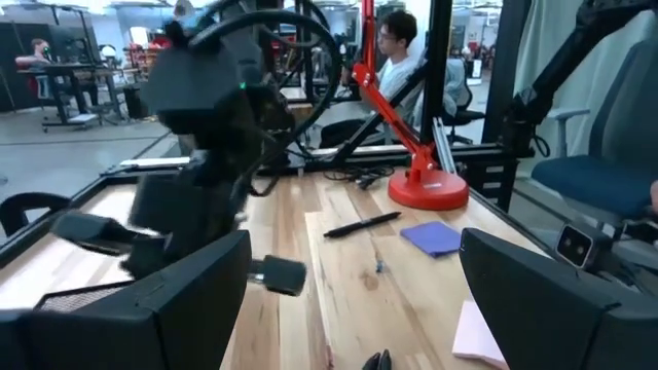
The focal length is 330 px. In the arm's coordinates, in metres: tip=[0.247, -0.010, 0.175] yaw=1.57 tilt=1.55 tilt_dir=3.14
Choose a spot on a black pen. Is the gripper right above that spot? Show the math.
Black pen: pixel (348, 229)
Where the gripper would land: below the picture
Gap right in the picture ≈ 0.012 m
Gap up in the picture ≈ 0.362 m
Picture right, in the arm's axes = (cos(yaw), sin(yaw)) = (cos(1.57), sin(1.57)) = (0.001, 1.000)
Picture up, in the arm's axes = (-sin(yaw), cos(yaw)) = (-1.000, 0.001)
Move = gap right * picture right + gap up * picture up = 0.012 * (0.001, 1.000) + 0.362 * (-1.000, 0.001) = (-0.362, 0.012) m
Target = tip + move = (0.247, -0.010) + (-0.362, 0.012) = (-0.115, 0.002) m
Length of the move = sqrt((-0.362)^2 + 0.012^2) = 0.362 m
Lined up (within 0.02 m)? 0.362 >= 0.02, so no
